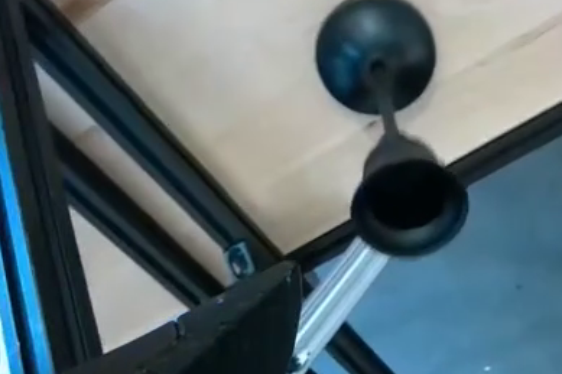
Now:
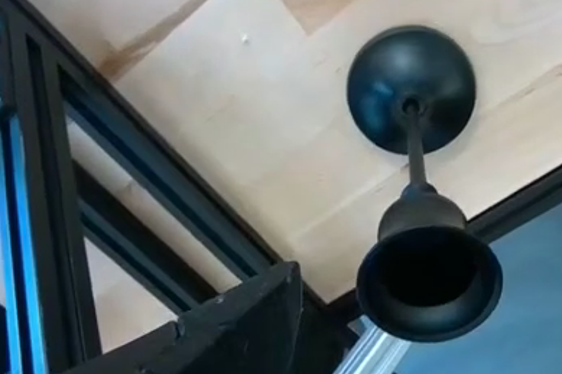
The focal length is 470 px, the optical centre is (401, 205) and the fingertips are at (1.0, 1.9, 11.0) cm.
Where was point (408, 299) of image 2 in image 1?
[390, 223]
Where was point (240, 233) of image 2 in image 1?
[205, 185]
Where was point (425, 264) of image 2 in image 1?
[405, 193]
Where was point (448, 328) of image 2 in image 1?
[422, 245]
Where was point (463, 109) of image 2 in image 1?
[422, 75]
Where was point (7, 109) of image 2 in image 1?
out of view
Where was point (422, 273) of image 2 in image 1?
[403, 200]
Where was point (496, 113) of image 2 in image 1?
[452, 81]
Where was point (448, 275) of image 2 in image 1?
[422, 204]
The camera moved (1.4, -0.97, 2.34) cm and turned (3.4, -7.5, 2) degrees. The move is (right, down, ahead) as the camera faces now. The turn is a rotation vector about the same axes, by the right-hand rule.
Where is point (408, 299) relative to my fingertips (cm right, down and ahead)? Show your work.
Same point in image 1: (390, 223)
Lens distortion: small
Without the rotation = (390, 223) rotated by (-3.4, 7.5, -2) degrees = (453, 251)
Parallax in y = 251 - 299 = -48 px
Pixels from centre = 251 - 205 = 46 px
Depth = (focal length * move down - pixels from centre * move ahead) / parallax = (470 * (-0.97) - 46 * 2.34) / (-48) = (-455.9 - 107.64) / (-48) = -563.54 / (-48) = 11.7 cm
Right of the camera = (x - centre x) * depth / focal length = (408 - 401) * 11.7 / 470 = 0.2 cm
Down from the camera = (y - centre y) * depth / focal length = (299 - 205) * 11.7 / 470 = 2.3 cm
Offset = (right, down, depth) - fingertips = (0.2, 2.3, 11.7) - (1.0, 1.9, 11.0) = (-0.8, 0.4, 0.7) cm
Between the fingers? maybe
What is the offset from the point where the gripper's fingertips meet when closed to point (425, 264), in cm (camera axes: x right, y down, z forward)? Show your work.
Same point in image 1: (405, 193)
Lens distortion: small
Without the rotation = (405, 193) rotated by (-3.4, 7.5, -2) degrees = (467, 220)
Parallax in y = 220 - 264 = -44 px
Pixels from centre = 220 - 205 = 15 px
Depth = (focal length * move down - pixels from centre * move ahead) / parallax = (470 * (-0.97) - 15 * 2.34) / (-44) = (-455.9 - 35.1) / (-44) = -491 / (-44) = 11.2 cm
Right of the camera = (x - centre x) * depth / focal length = (425 - 401) * 11.2 / 470 = 0.6 cm
Down from the camera = (y - centre y) * depth / focal length = (264 - 205) * 11.2 / 470 = 1.4 cm
Offset = (right, down, depth) - fingertips = (0.6, 1.4, 11.2) - (1.0, 1.9, 11.0) = (-0.4, -0.5, 0.2) cm
Between the fingers? yes
